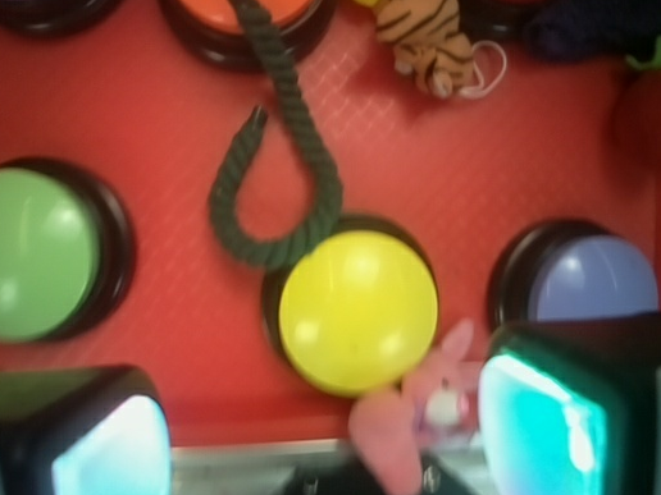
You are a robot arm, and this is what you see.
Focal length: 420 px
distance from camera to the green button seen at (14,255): 0.164 m.
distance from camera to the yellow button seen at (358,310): 0.179 m.
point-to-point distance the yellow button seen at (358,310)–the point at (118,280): 0.109 m.
